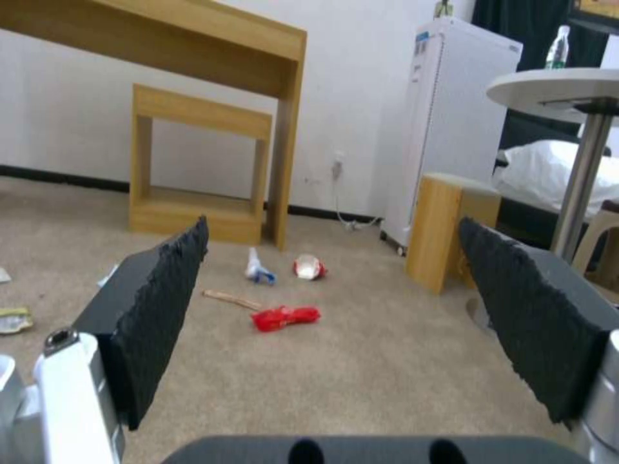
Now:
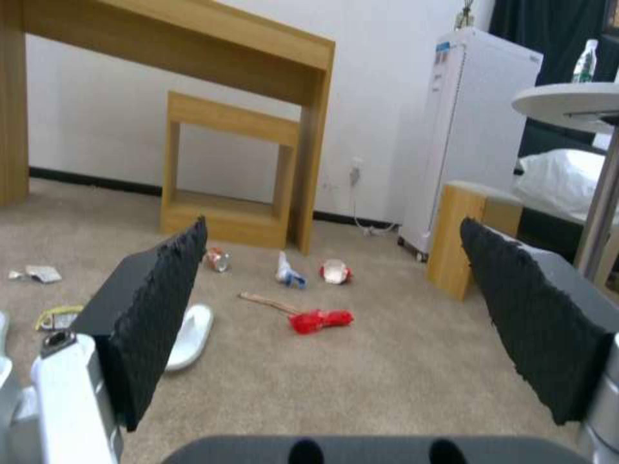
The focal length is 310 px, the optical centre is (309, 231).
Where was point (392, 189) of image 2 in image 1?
[375, 182]
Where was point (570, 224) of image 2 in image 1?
[552, 215]
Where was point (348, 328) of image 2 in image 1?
[314, 325]
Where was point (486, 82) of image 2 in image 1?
[465, 72]
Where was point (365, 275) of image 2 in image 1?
[341, 270]
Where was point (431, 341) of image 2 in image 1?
[402, 336]
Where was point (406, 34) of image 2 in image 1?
[387, 25]
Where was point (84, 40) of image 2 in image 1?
[47, 31]
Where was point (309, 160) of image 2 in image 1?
[283, 154]
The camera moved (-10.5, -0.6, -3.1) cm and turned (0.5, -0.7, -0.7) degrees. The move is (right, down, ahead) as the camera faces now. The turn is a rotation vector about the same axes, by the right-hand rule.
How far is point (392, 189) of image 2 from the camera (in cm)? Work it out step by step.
In image 1: (375, 182)
Lens distortion: small, but non-square pixels can throw off triangulation
Depth ~ 235.2 cm
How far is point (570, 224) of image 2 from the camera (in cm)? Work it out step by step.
In image 1: (552, 215)
Lens distortion: small
Corrected for the turn = (552, 215) rotated by (-0.5, 0.7, 0.7) degrees = (558, 221)
Shift in x = 558 - 570 = -12 px
Pixels from centre = 558 - 309 = 249 px
Depth = (focal length * move right - pixels from centre * move ahead) / shift = (310 * (-10.5) - 249 * (-3.1)) / (-12) = (-3255 - (-771.9)) / (-12) = -2483.1 / (-12) = 206.9 cm
